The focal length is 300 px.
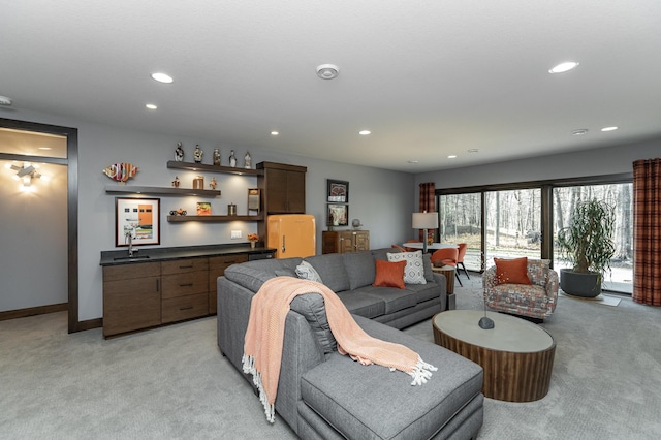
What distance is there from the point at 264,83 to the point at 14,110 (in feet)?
9.50

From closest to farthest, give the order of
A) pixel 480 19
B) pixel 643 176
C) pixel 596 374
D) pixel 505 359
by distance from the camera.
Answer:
1. pixel 480 19
2. pixel 505 359
3. pixel 596 374
4. pixel 643 176

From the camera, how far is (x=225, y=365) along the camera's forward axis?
9.05 ft

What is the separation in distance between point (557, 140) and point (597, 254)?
2.00 m

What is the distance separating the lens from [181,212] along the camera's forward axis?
4.31m

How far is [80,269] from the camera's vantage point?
12.0 ft

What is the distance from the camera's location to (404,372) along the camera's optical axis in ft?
5.32

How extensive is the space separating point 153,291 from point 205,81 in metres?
2.52

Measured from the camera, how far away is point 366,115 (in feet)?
11.2

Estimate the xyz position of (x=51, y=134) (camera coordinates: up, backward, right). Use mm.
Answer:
(1011, -3570, -3314)

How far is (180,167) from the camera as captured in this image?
13.9ft

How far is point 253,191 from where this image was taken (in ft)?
16.2

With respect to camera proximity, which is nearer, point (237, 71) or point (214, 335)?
point (237, 71)

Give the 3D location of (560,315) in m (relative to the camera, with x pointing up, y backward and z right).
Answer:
(-1.30, -4.08, 3.12)

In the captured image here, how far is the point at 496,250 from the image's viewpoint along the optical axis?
666 centimetres

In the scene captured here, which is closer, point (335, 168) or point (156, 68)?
point (156, 68)

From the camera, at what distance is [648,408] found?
210 centimetres

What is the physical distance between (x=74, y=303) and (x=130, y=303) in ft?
2.56

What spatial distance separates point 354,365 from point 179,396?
149 centimetres

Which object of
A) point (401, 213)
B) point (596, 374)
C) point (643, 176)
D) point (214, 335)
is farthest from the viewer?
point (401, 213)

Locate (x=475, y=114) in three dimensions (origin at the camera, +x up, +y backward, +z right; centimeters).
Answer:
(118, -336, 162)

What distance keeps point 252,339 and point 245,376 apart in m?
0.57

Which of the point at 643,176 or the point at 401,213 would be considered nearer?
the point at 643,176
